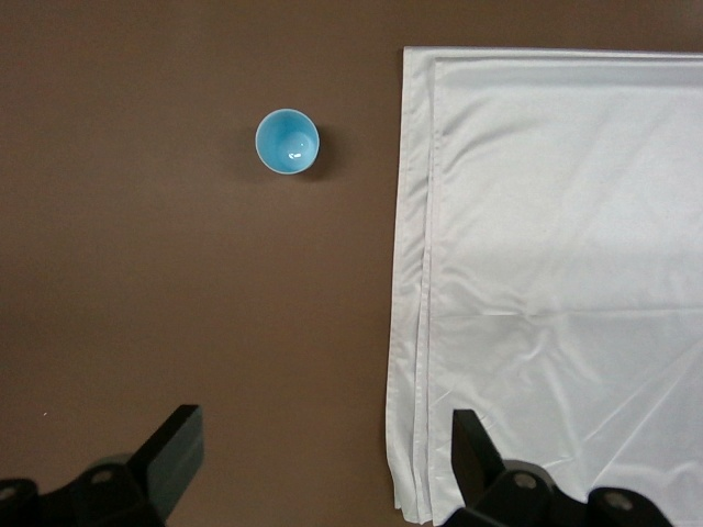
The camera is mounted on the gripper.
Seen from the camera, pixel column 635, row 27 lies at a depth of 22.3 inches.
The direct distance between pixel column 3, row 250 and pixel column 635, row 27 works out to 36.7 inches.
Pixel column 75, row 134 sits 23.1 inches from the camera.
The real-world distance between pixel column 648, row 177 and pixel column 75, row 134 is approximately 31.6 inches.
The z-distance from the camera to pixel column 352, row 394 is 25.1 inches.
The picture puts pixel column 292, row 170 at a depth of 23.3 inches.
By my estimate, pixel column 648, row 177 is 23.2 inches from the camera.
